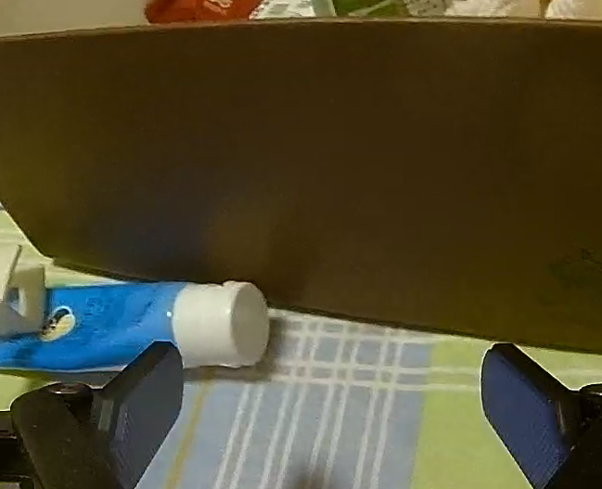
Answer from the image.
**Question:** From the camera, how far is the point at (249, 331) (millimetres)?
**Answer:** approx. 225 millimeters

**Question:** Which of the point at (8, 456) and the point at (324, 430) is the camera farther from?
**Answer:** the point at (324, 430)

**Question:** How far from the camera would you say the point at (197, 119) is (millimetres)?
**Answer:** approx. 178 millimeters

